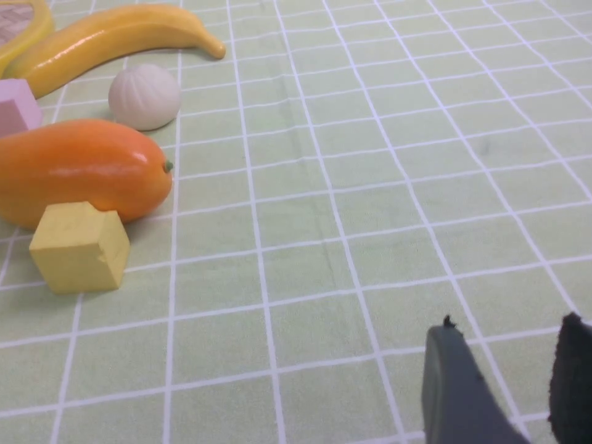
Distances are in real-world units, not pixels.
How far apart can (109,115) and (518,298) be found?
1.102 feet

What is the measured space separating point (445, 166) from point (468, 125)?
52 mm

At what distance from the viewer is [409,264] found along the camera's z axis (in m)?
0.308

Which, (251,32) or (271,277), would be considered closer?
(271,277)

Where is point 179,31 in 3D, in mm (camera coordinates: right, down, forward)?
(-106, -173, 511)

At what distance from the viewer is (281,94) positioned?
45.7 centimetres

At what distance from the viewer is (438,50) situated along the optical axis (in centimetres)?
48.8

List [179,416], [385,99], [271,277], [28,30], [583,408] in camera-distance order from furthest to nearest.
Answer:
[28,30] > [385,99] > [271,277] > [179,416] > [583,408]

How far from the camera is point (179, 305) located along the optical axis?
0.298m

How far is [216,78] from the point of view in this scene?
48.7cm

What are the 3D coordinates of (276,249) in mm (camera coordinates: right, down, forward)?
(-11, 16, 324)

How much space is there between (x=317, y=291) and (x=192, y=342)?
70 millimetres

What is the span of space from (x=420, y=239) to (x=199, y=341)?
0.447ft

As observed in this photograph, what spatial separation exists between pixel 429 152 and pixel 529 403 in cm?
18.6

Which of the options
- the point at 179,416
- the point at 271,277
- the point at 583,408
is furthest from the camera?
the point at 271,277

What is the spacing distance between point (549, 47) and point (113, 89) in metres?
0.358

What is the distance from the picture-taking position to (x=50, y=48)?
0.479 m

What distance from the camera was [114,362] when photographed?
274 millimetres

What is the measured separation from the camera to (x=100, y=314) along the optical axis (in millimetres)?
298

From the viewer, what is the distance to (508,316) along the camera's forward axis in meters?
0.278

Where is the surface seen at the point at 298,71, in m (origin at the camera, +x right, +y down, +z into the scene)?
(0.002, -0.130, 0.484)

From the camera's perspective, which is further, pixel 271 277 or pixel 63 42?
pixel 63 42
